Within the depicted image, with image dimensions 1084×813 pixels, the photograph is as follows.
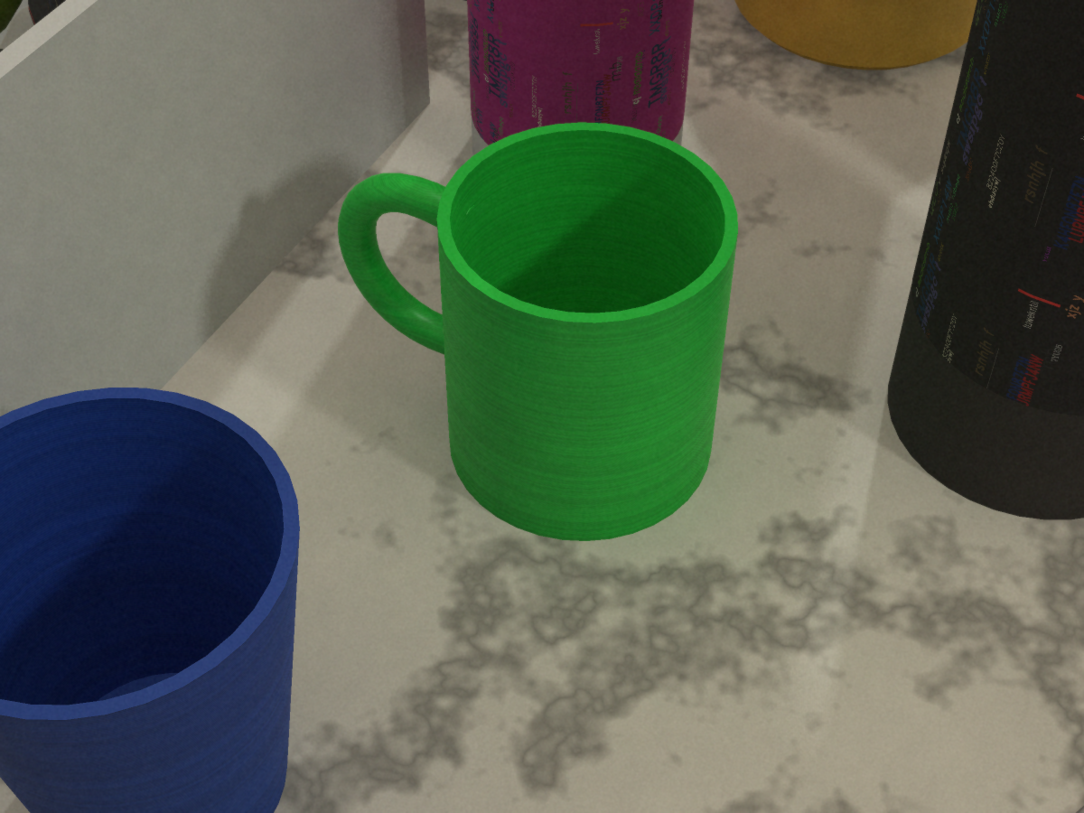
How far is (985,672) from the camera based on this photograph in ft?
1.30

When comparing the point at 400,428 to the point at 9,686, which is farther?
the point at 400,428

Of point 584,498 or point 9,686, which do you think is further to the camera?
point 584,498

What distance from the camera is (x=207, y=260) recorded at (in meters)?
0.46

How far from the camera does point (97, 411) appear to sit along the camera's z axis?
1.111 ft

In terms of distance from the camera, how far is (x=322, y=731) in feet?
1.26

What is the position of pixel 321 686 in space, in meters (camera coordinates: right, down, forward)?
(-0.052, 0.066, 0.393)

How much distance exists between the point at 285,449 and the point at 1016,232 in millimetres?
195

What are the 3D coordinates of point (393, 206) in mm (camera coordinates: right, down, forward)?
(-37, -50, 412)

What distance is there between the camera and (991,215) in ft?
1.23

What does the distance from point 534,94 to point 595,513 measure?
0.13m

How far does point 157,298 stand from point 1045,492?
0.23m

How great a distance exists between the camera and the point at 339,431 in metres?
0.45

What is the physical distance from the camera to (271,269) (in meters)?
0.49

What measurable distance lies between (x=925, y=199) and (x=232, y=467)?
0.26m

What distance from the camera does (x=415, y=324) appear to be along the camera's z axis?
0.44 m
